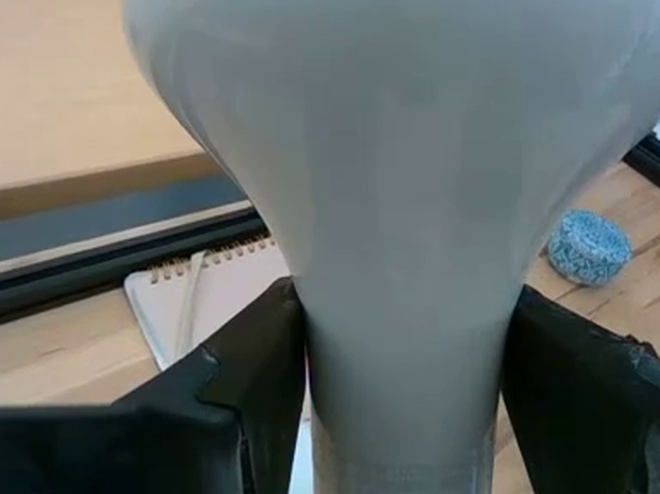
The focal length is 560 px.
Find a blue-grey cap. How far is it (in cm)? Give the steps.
Pixel: (587, 243)
Opposite edges: (572, 280), (606, 219)
Span in the image = √((606 - 572)² + (280 - 219)²) = 70 px
Physical span ≈ 6.0 cm
Depth = focal length × physical span / span in the image = 560 × 6.0 / 70 = 48.0 cm
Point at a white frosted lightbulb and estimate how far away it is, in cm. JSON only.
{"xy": [424, 134], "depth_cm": 6.8}
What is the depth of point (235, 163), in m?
0.080
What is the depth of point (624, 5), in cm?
6.2
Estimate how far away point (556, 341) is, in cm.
7.7
